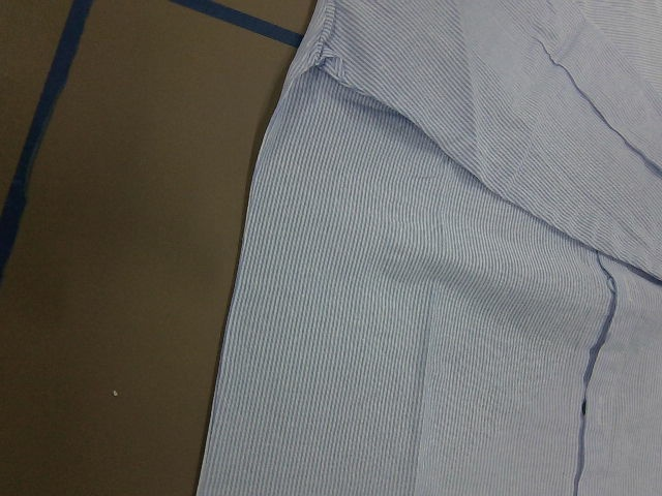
distance camera the point at (x=148, y=334)
Reply in plain English. Answer: About 26.7 cm.
how far away is the point at (x=456, y=443) from the camera in this shot
Reply in plain English. Answer: It's roughly 31.6 cm from the lens.
How far is the point at (x=130, y=101) located from the point at (x=74, y=249)? Reply in plain English. Answer: ~9.0 cm
How far does the point at (x=130, y=101) lie from the point of view of this shot? Reply in plain English. Answer: The point at (x=130, y=101) sits about 27.7 cm away.
From where this photo was taken, how far away is the point at (x=64, y=402)? Reply in plain English. Answer: 25.1 cm, roughly.
Give an estimate of the distance between the point at (x=222, y=181) and the point at (x=148, y=334). Reply in plain English. Answer: Just about 9.8 cm.
